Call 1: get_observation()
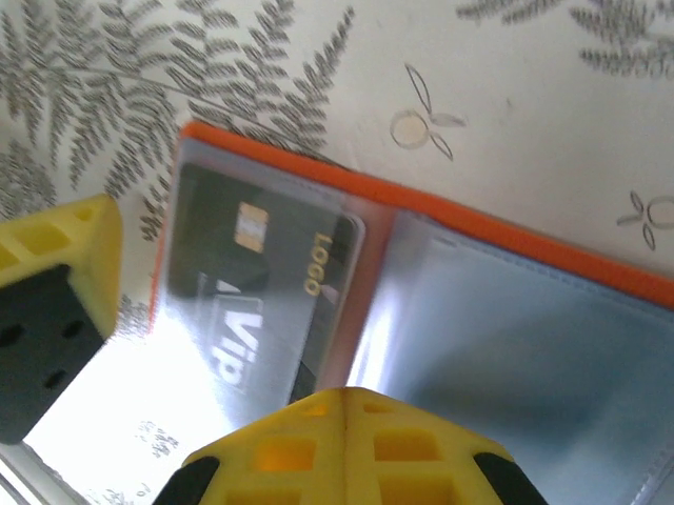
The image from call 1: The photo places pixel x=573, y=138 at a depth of 8 cm.
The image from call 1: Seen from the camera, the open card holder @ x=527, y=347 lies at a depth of 9 cm.
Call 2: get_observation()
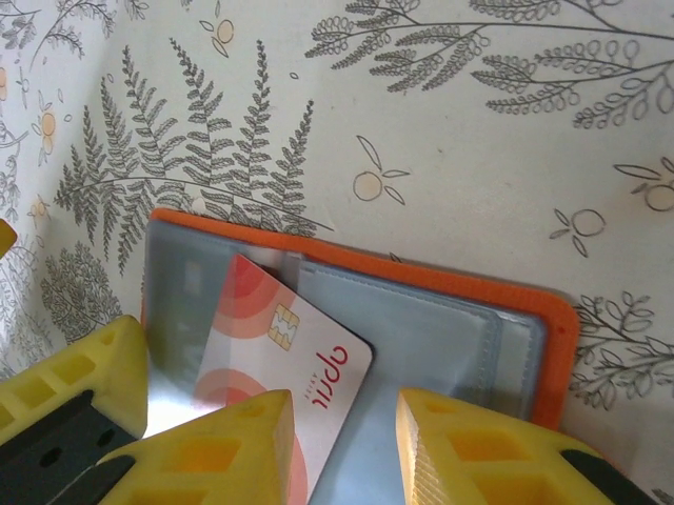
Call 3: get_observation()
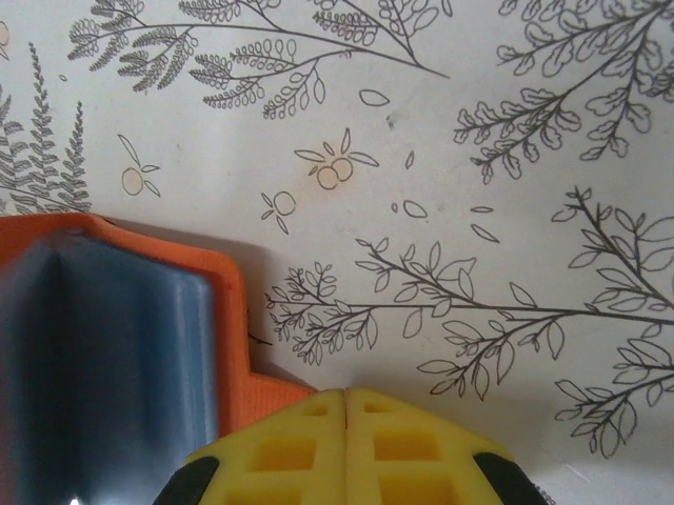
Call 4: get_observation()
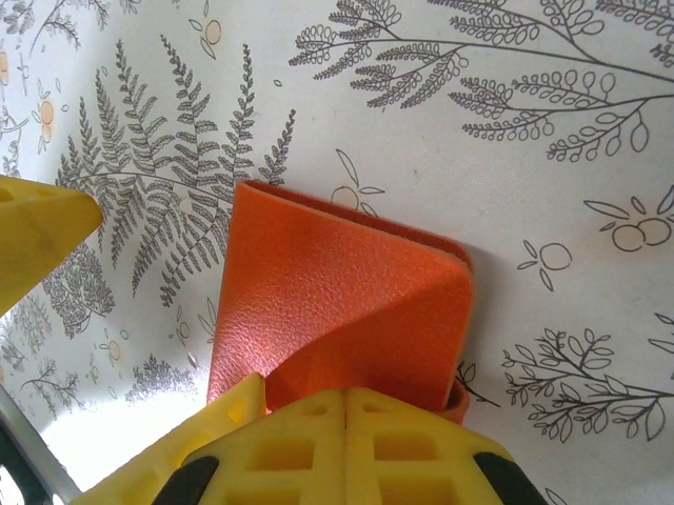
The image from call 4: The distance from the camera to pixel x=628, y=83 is 7 cm.
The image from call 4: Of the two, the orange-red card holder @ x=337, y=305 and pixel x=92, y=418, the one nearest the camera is the orange-red card holder @ x=337, y=305.
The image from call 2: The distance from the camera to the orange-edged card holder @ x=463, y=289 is 10 cm.
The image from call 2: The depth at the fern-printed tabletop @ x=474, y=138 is 9 cm.
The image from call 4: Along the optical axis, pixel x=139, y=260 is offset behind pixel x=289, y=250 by 6 cm.
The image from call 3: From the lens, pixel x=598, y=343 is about 7 cm away.
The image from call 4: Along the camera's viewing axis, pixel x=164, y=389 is 17 cm out.
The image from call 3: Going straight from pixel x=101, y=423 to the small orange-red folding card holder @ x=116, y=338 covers 3 cm.
